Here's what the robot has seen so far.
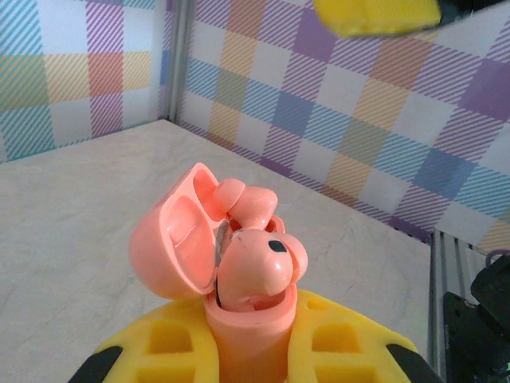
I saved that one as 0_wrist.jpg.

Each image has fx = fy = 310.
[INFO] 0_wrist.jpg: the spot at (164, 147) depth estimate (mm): 712
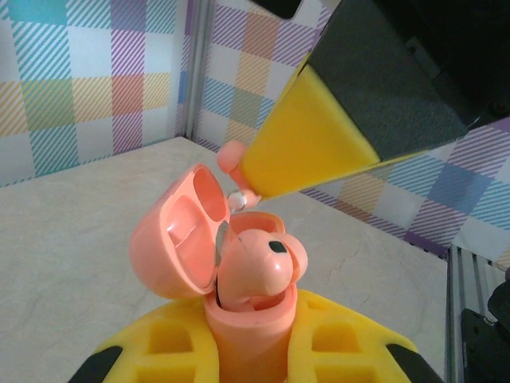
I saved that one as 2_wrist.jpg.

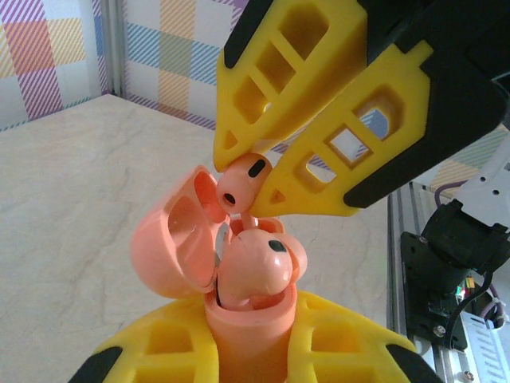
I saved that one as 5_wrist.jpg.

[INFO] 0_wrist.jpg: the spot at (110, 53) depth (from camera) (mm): 649
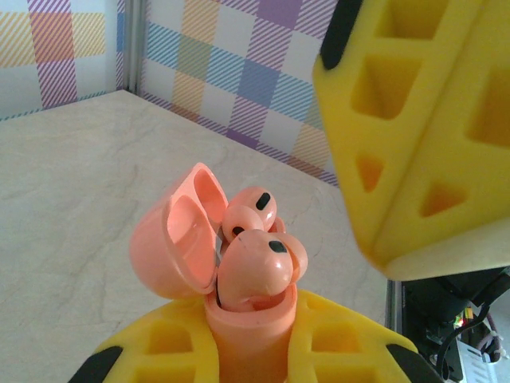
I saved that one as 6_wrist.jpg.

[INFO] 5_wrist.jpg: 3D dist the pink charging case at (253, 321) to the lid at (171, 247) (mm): 22
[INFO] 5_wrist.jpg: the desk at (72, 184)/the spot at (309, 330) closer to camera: spot at (309, 330)
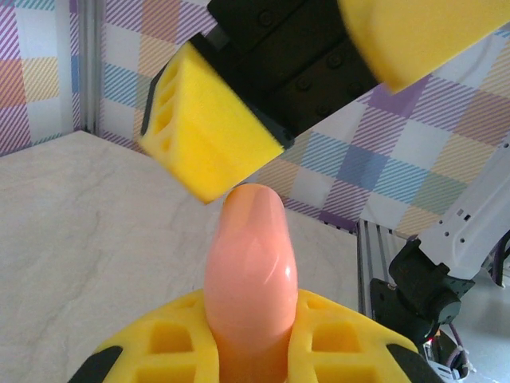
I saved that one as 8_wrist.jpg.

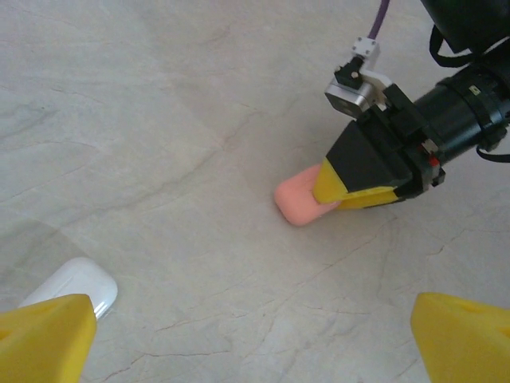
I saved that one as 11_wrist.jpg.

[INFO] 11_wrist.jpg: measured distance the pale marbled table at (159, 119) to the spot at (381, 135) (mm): 209
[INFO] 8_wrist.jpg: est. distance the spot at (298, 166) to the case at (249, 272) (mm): 692
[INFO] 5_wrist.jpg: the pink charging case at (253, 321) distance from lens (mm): 62
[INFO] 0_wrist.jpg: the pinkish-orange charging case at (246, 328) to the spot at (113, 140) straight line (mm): 701
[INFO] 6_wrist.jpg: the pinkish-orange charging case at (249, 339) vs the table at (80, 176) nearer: pinkish-orange charging case
